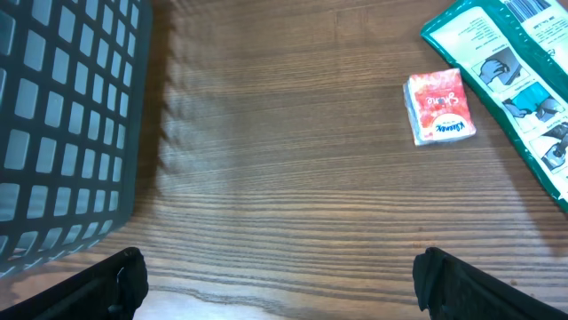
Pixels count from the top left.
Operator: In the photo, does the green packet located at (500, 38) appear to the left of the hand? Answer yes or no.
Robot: No
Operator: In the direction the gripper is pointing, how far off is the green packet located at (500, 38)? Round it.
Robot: Looking down the gripper's axis, the fingertips are behind the green packet located at (500, 38) by 0.26 meters.
